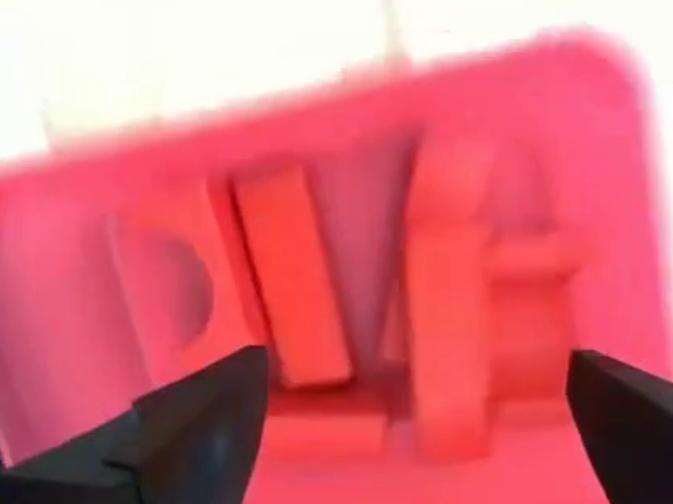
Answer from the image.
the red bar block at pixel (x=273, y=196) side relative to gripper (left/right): left
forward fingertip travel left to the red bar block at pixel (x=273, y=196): 3 in
